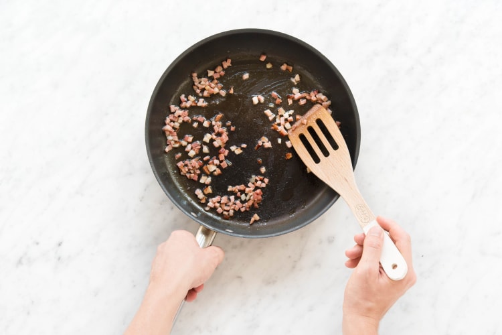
Question: How much is the distance from the black frying pan at (249, 125) to the surface at (297, 244) (inches)?
Answer: 7.1

Question: How much is the distance from the pan rim at (269, 34) to the frying pan handle at (203, 242) (inches)?
Answer: 11.6

Question: How much is the distance from the surface at (405, 72) to the wooden spatula at (339, 175) (inches)?
Answer: 7.6

Question: How much is the distance from the surface at (25, 58) to the surface at (262, 115) (inches)?
Answer: 13.6

Question: I'd like the distance from the camera to the pan rim. Use inches.
Answer: 36.6

Question: What's the camera depth reading for the black frying pan (inches)?
Answer: 37.3

